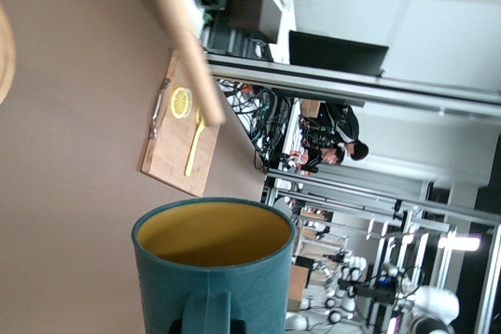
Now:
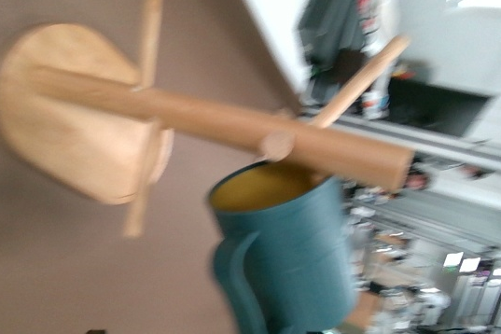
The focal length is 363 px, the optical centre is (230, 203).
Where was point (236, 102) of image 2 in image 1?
[116, 28]
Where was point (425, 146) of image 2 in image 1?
[329, 84]
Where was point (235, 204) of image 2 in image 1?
moved
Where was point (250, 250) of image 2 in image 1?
moved
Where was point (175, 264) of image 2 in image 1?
[60, 224]
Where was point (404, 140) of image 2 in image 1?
[308, 79]
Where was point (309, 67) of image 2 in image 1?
[205, 9]
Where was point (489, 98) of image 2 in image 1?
[385, 50]
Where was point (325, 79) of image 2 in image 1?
[224, 23]
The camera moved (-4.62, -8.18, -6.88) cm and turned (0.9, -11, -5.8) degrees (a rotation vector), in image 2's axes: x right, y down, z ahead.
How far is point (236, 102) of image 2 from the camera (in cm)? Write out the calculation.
Same point in image 1: (116, 28)
Lens distortion: small
With the camera's turn undone = (116, 28) rotated by (-0.9, 11, 5.8) degrees = (206, 34)
Shift in y = 34 − 102 = -68 px
Pixels from centre = 34 − 203 = -169 px
Depth = (focal length × move down − pixels from centre × move ahead) ÷ shift = (363 × (-8.18) − (-169) × (-6.88)) ÷ (-68) = (-2969.34 − 1162.72) ÷ (-68) = -4132.06 ÷ (-68) = 60.8 cm
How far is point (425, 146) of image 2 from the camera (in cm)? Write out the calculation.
Same point in image 1: (329, 84)
Lens distortion: small
With the camera's turn undone = (329, 84) rotated by (-0.9, 11, 5.8) degrees = (421, 96)
Shift in y = 96 − 146 = -50 px
Pixels from centre = 96 − 203 = -107 px
Depth = (focal length × move down − pixels from centre × move ahead) ÷ shift = (363 × (-8.18) − (-107) × (-6.88)) ÷ (-50) = (-2969.34 − 736.16) ÷ (-50) = -3705.5 ÷ (-50) = 74.1 cm
